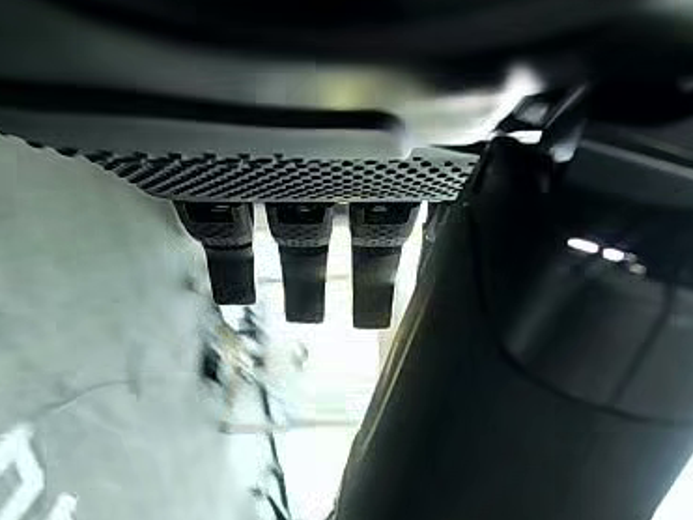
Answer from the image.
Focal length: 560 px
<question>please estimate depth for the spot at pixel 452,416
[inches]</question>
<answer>About 2.8 inches.</answer>
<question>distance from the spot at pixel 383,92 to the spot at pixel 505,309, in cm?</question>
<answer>I'd say 2.8 centimetres.</answer>
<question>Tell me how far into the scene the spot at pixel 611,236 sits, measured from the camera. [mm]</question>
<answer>60 millimetres, roughly.</answer>
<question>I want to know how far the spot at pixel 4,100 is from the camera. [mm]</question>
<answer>Looks like 58 millimetres.</answer>
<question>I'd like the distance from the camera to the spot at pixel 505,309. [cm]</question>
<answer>Somewhere near 6.5 centimetres.</answer>
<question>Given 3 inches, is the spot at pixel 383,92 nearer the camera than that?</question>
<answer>yes</answer>
